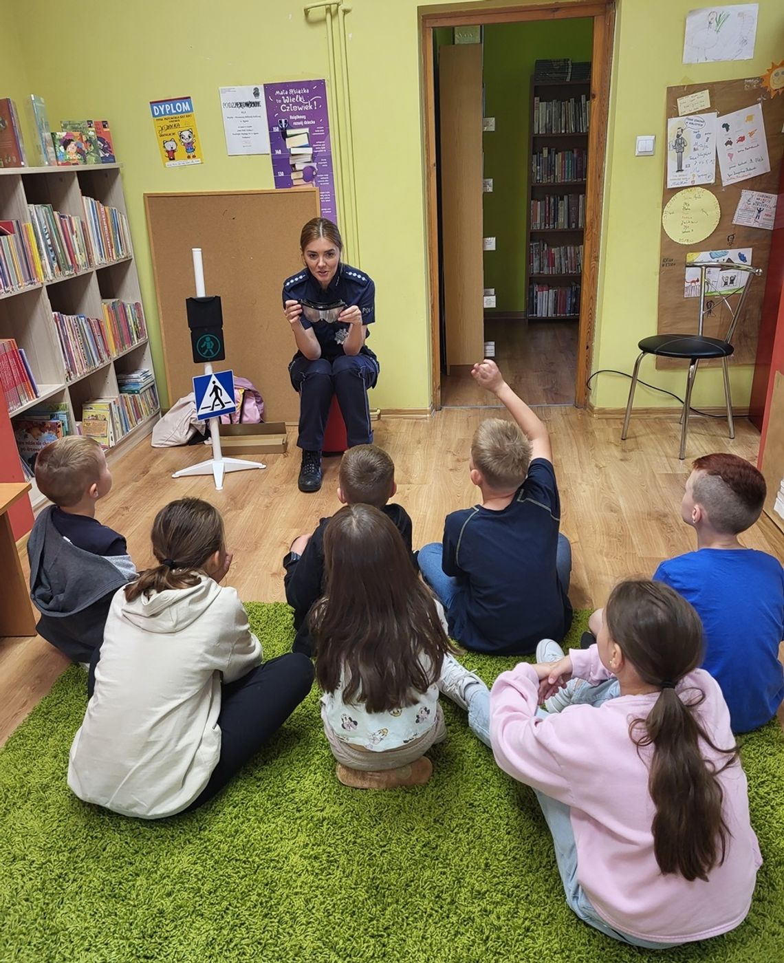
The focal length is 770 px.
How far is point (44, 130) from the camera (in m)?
3.47
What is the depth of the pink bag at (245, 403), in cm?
407.8
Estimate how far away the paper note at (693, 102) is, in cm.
346.5
